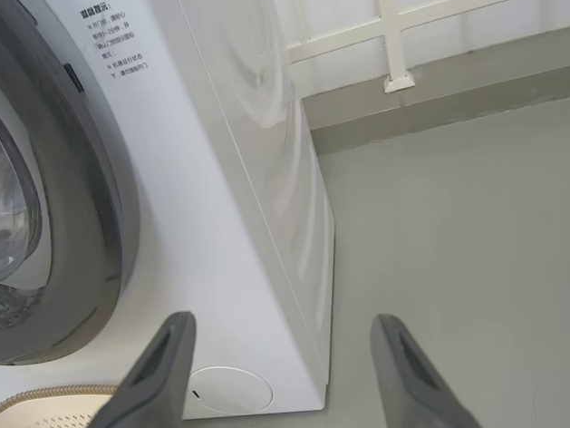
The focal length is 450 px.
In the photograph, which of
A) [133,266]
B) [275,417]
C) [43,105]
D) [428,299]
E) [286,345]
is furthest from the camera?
[428,299]

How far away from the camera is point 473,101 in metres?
0.97

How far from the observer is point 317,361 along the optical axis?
490 millimetres

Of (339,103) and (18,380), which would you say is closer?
(18,380)

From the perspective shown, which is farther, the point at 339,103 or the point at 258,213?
the point at 339,103

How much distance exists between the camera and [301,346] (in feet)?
1.46

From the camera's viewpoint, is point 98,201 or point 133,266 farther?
point 133,266

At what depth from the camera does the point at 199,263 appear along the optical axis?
38.1cm

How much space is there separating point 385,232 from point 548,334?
30.8 centimetres

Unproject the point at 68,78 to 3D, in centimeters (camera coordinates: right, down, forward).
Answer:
(-13.8, -8.7, 28.1)

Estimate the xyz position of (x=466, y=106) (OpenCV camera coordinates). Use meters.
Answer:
(0.391, -0.231, 0.978)

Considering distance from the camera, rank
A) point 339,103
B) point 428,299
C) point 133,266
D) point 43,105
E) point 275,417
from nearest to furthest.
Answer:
point 43,105, point 133,266, point 275,417, point 428,299, point 339,103

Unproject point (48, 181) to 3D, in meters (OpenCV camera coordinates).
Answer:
(-0.163, -0.023, 0.299)

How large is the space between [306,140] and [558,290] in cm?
39.8

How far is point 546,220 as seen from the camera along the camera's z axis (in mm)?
666

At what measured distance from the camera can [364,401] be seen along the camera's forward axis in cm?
50.8

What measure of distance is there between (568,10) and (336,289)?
2.886ft

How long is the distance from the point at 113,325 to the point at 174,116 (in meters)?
0.25

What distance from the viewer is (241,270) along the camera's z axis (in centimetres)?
37.9

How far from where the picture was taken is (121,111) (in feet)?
1.02

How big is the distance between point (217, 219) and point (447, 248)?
45.4cm

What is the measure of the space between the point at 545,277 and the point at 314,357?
0.33m

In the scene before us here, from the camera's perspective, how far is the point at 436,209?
0.77 m
